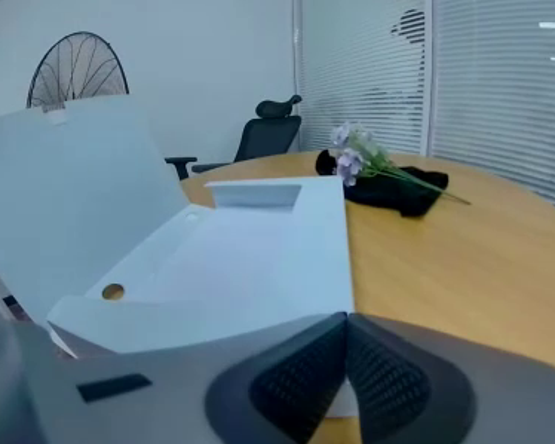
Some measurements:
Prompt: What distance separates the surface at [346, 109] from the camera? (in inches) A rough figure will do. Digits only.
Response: 44

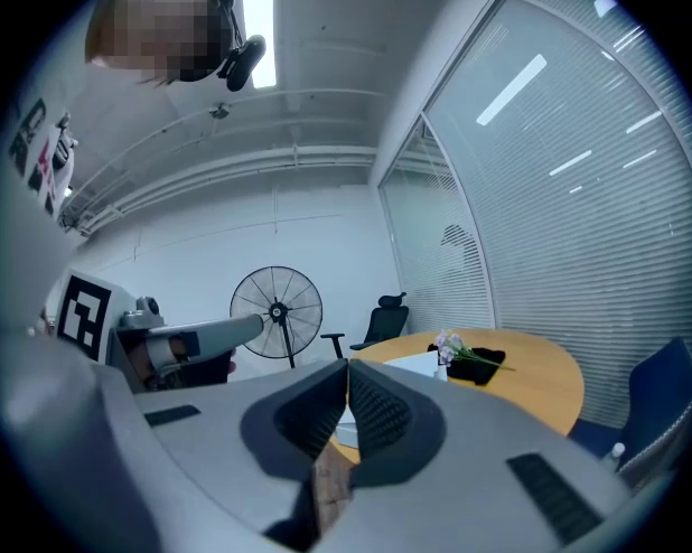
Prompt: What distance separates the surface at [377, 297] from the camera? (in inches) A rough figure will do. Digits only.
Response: 81

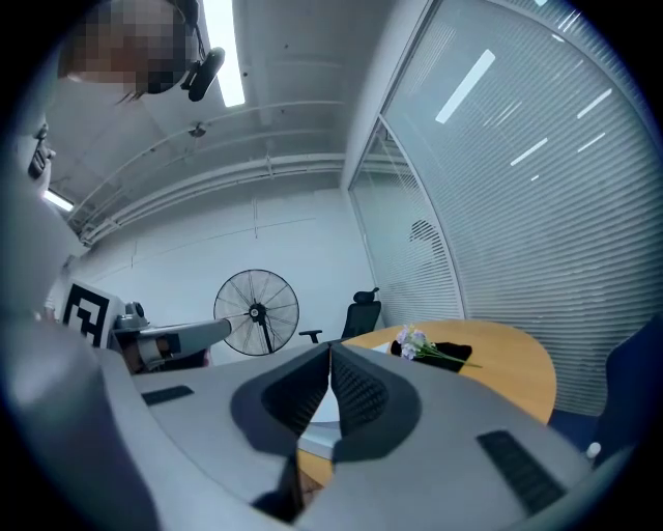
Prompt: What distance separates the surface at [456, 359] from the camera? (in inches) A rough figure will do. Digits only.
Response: 16

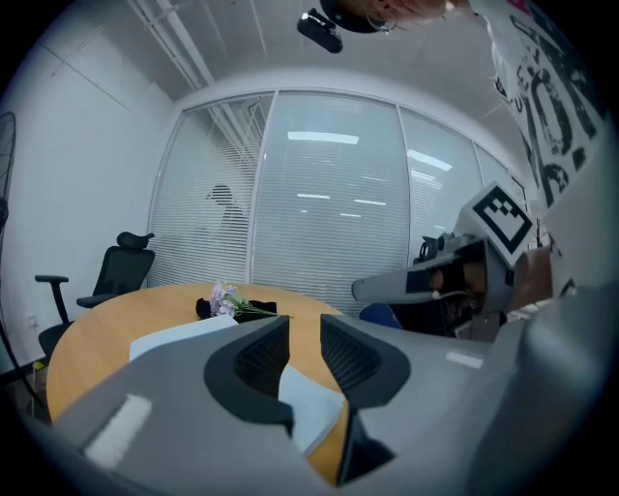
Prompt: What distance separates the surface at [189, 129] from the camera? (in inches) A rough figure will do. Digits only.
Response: 40

